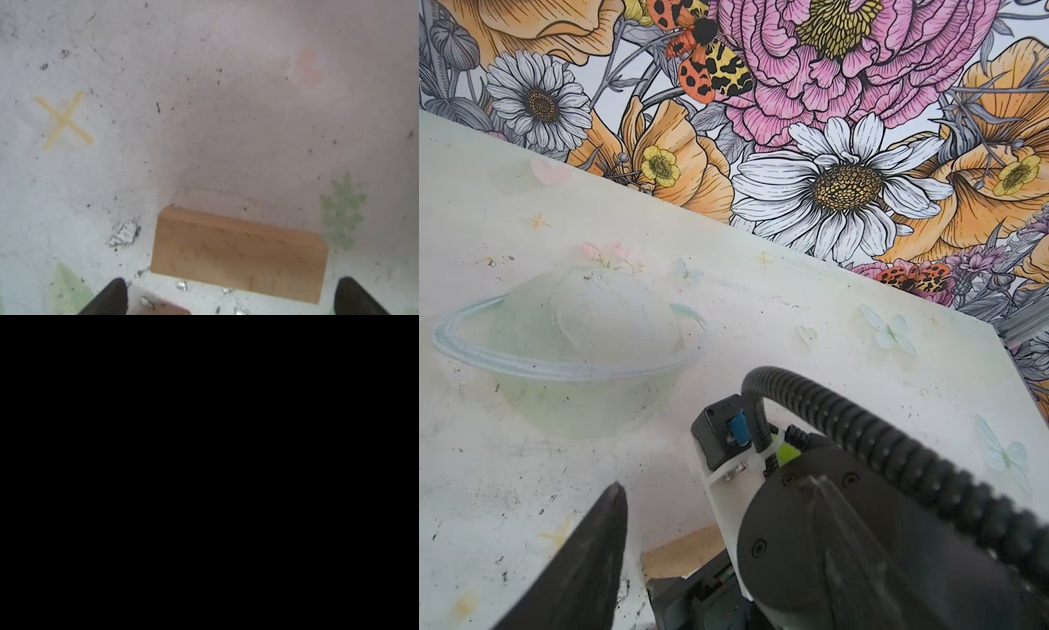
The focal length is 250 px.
Please estimate how far the tan plank located at x=239, y=255 lies ahead of the gripper tips along its pointing axis. Answer in meters. Return JSON.
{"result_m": 0.017}
For alignment with the tan plank located at x=239, y=255, what lateral step should the arm take? Answer in meters. Return JSON. Positive means right.
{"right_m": 0.005}
